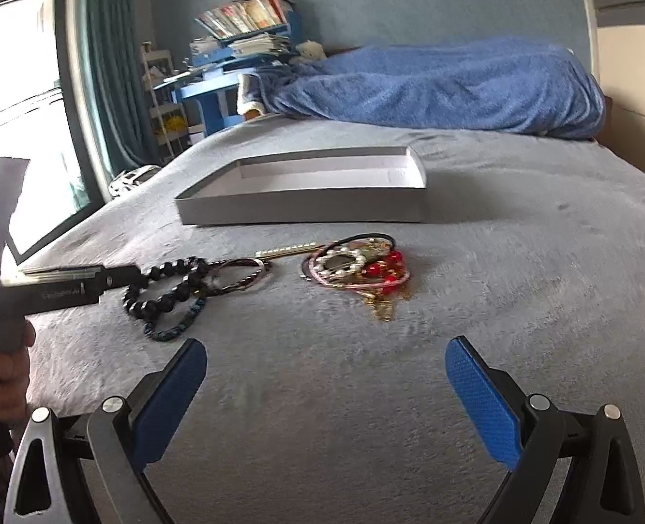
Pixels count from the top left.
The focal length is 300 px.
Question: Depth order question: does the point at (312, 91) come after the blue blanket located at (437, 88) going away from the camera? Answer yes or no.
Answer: Yes

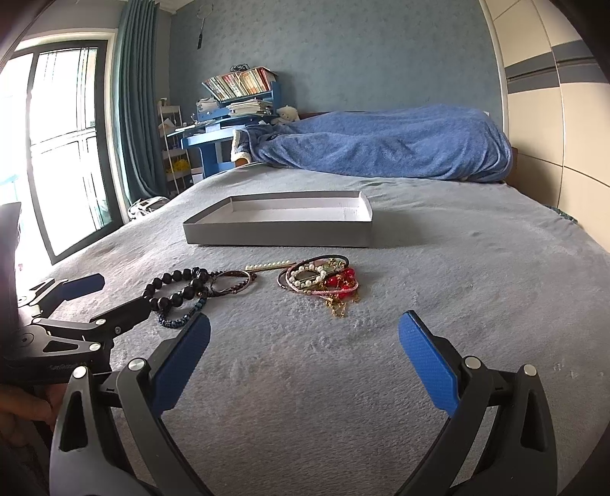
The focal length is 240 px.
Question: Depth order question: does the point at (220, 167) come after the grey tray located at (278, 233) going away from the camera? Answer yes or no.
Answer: Yes

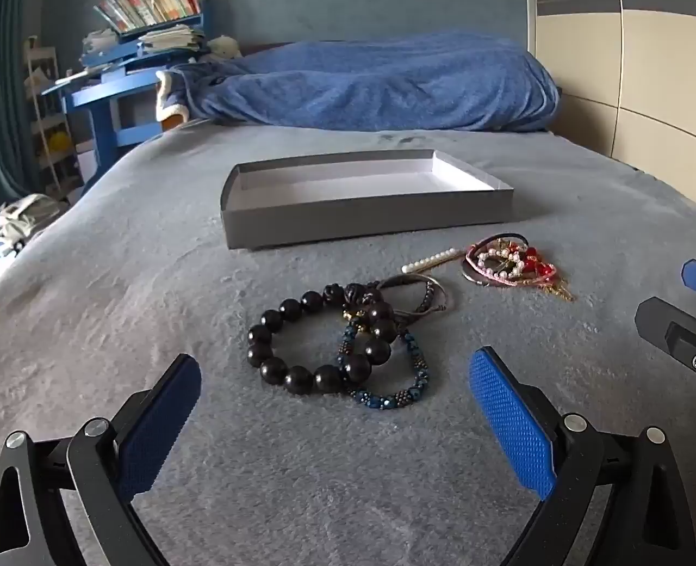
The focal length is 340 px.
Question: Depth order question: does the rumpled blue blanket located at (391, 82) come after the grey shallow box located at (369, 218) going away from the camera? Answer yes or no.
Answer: Yes

